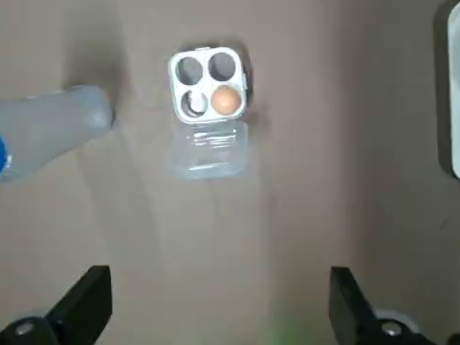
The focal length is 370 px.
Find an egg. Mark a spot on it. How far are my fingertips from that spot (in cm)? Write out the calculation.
Where the fingertips would meet: pixel (223, 271), depth ≈ 15.6 cm
Egg: pixel (225, 97), depth ≈ 51.4 cm
Ahead = object depth − fingertip depth = 51.4 − 15.6 = 35.8 cm
Right of the fingertips ≈ -1.6 cm
Down from the fingertips ≈ -12.5 cm
Total distance = √(ahead² + right² + down²) = √(35.8² + (-1.6)² + (-12.5)²) = 38.0 cm
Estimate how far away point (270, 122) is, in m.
0.566
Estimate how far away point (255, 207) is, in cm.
60.3
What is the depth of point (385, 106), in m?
0.546
